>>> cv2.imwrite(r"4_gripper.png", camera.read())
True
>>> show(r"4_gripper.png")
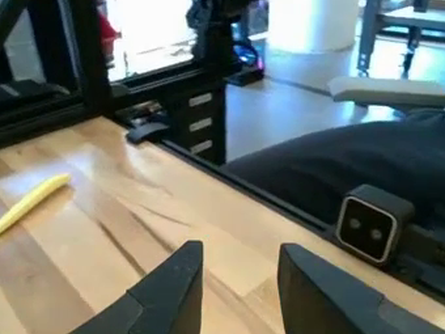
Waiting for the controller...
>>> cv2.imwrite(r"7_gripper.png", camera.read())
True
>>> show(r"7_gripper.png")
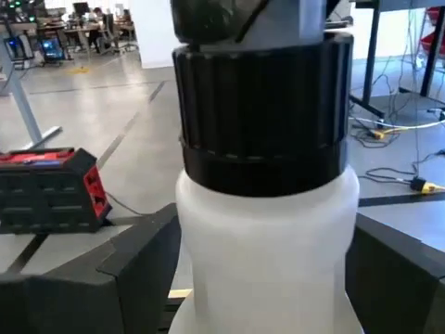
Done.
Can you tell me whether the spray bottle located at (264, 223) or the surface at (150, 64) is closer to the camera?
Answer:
The spray bottle located at (264, 223)
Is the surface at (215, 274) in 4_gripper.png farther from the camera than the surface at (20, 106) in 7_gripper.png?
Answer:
No
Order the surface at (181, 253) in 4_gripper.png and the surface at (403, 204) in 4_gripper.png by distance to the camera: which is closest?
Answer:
The surface at (181, 253) in 4_gripper.png
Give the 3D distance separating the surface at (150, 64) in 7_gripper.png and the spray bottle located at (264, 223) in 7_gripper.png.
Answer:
About 484.5 cm
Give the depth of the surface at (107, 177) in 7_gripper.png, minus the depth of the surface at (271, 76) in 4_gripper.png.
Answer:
-115.7 cm
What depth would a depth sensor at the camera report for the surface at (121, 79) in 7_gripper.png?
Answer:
About 433.4 cm
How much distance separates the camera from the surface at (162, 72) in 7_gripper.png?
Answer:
About 449.5 cm
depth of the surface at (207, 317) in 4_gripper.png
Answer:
About 29.4 cm
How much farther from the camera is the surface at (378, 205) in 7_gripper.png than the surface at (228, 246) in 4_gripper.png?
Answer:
112.6 cm
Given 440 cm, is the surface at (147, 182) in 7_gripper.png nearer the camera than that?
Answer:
Yes
